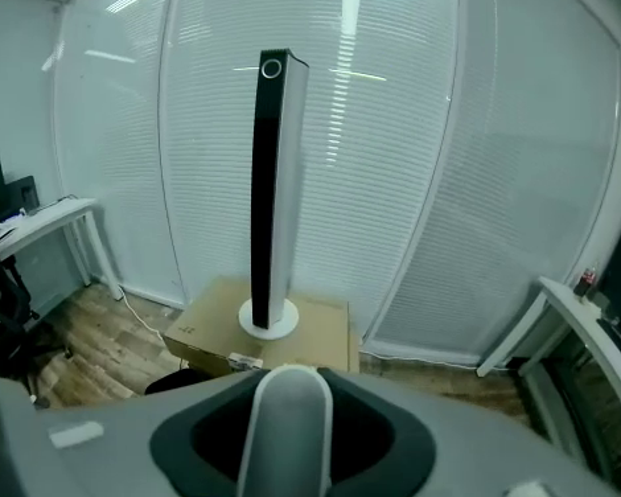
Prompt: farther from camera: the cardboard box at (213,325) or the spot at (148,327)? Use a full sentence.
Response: Of the two, the cardboard box at (213,325) and the spot at (148,327), the farther is the spot at (148,327).

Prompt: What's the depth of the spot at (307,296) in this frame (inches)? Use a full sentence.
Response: Looking through the camera, the spot at (307,296) is about 36.4 in away.

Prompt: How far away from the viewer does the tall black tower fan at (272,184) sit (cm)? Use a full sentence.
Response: From where the picture was taken, the tall black tower fan at (272,184) is about 47.5 cm away.

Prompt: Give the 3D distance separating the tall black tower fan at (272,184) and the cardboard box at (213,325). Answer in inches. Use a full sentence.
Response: The tall black tower fan at (272,184) and the cardboard box at (213,325) sit about 22.6 in from each other.

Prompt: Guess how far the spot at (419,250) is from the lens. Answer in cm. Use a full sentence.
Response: The estimated depth of the spot at (419,250) from the camera is 81.9 cm.

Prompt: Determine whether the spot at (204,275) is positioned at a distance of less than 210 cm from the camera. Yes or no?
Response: yes

